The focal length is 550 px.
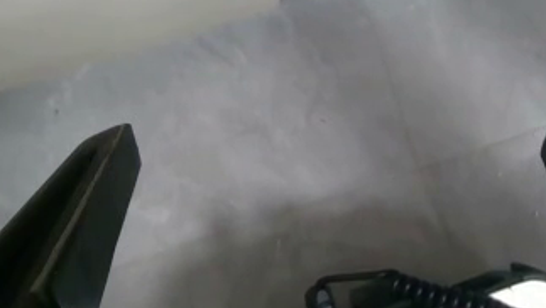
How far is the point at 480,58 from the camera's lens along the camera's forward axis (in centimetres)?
73.1

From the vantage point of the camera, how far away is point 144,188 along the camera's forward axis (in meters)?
0.688

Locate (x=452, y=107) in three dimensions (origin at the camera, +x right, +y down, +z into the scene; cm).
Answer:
(23.9, -6.2, 72.2)

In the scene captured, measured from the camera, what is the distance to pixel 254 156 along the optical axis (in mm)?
701

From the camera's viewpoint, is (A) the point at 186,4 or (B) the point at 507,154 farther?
(B) the point at 507,154

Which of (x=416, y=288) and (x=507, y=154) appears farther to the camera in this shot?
(x=507, y=154)

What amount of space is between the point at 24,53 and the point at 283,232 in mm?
351

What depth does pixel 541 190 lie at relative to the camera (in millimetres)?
711

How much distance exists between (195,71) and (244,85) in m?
0.064

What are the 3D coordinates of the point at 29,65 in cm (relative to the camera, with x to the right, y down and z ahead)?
(-23.8, -8.7, 55.7)

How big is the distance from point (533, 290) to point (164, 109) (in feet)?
1.526

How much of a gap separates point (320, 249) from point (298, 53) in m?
0.254

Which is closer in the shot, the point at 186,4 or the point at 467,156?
the point at 186,4

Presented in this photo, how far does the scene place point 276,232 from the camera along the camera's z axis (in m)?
0.691

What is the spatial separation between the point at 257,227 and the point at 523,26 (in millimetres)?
451

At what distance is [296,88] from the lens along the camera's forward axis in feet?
2.345

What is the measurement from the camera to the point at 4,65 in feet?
1.764

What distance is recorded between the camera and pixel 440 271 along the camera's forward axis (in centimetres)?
69.4

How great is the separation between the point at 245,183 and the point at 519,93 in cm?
38.6

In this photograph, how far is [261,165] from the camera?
70.0cm

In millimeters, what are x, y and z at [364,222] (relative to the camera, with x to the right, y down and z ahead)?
(118, 88, 698)
